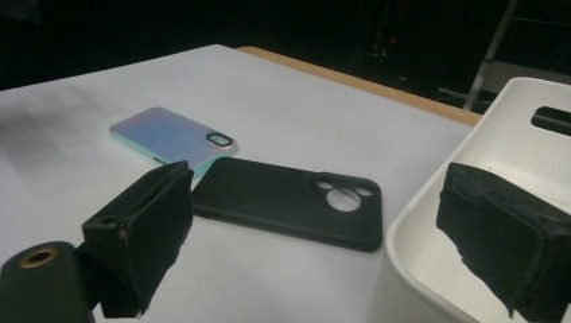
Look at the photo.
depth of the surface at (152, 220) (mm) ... 70
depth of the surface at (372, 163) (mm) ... 312
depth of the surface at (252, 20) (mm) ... 1503
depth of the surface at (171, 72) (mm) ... 520
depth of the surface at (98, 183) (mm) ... 275
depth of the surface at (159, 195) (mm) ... 73
